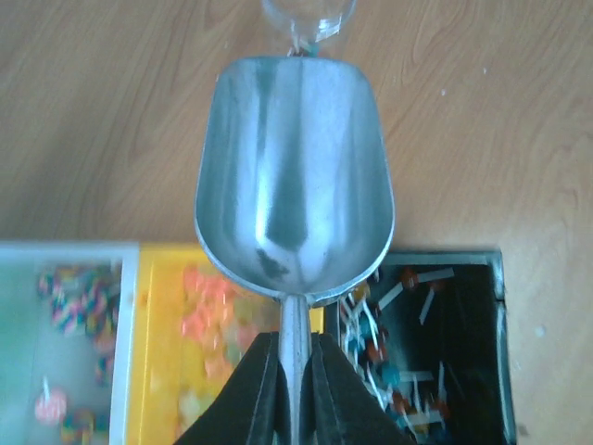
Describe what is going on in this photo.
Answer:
A dark gripper holds a metal scoop over a wooden surface. Below it are three open bins, one pale, one yellow and one black, holding colourful small items that look like candy. Part of a clear container shows beyond the scoop.
Let me know the depth of the pale translucent white bin seen at (125, 279). Answer in centimetres.
Answer:
23.2 centimetres
Compute the depth of the point at (487, 27) in camera coordinates. Answer in centimetres.
Answer:
35.2 centimetres
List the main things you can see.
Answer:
Scoop, gripper fingers, three bins, candy-like items, clear container, wooden surface
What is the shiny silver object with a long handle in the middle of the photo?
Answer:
It is a metal scoop.
